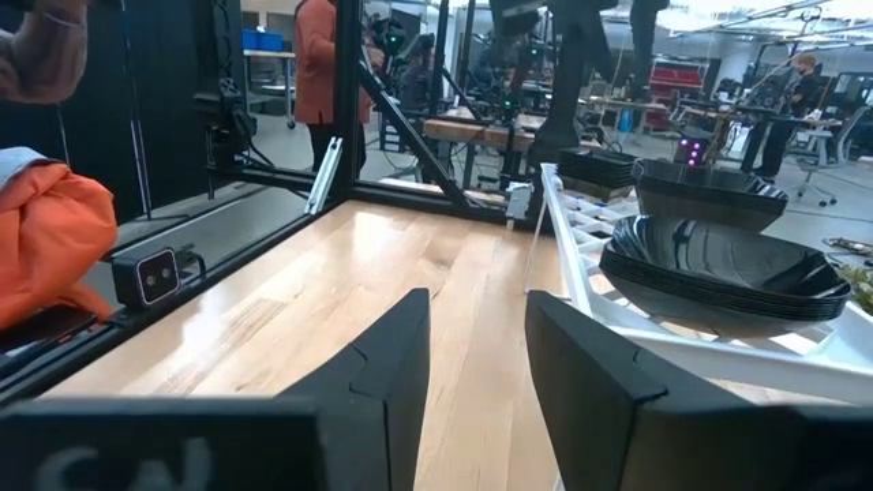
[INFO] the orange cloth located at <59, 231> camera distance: 39.0 centimetres.
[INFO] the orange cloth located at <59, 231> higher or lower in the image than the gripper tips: Higher.
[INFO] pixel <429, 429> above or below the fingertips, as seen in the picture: Below.
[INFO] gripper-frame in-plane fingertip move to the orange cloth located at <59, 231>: 34.8 centimetres to the left and 6.8 centimetres down.
